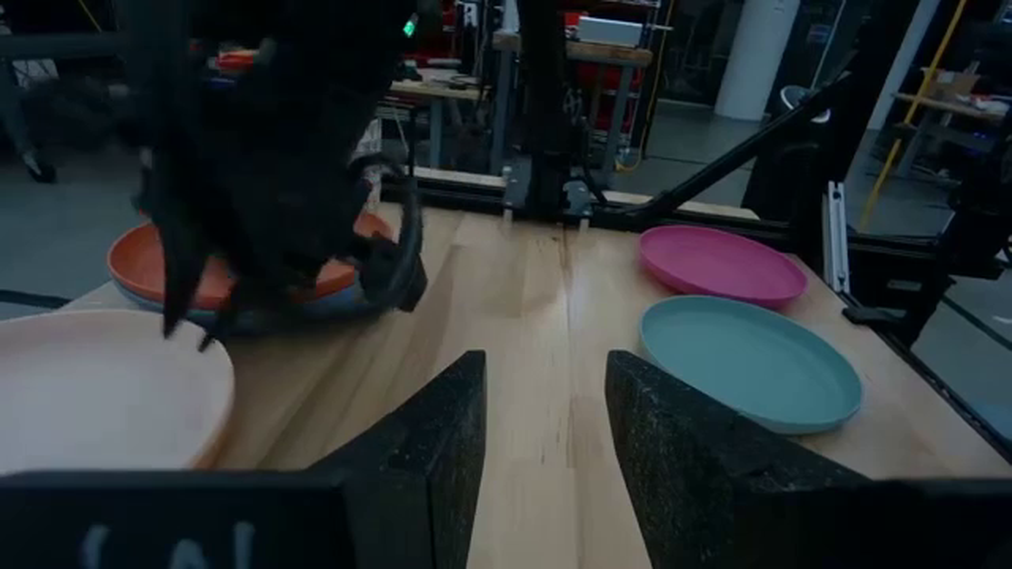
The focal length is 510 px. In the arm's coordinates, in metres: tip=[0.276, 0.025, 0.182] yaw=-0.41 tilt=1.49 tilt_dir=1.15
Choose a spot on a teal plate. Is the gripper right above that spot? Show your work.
Teal plate: at (725, 345)
Spot straight below the gripper: below the image
Error right in the image ≈ 0.209 m
Error up in the image ≈ 0.320 m
Image right, in the arm's axes = (cos(yaw), sin(yaw)) = (cos(-0.41), sin(-0.41)) = (0.917, -0.399)
Image up, in the arm's axes = (-sin(yaw), cos(yaw)) = (0.399, 0.917)
Move = error right · image right + error up · image up = 0.209 · (0.917, -0.399) + 0.320 · (0.399, 0.917) = (0.319, 0.210) m
New position = tip + move = (0.276, 0.025) + (0.319, 0.210) = (0.595, 0.235) m
Length of the move = √(0.319² + 0.210²) = 0.382 m
Lined up (within 0.02 m)? 0.382 ≥ 0.02, so no
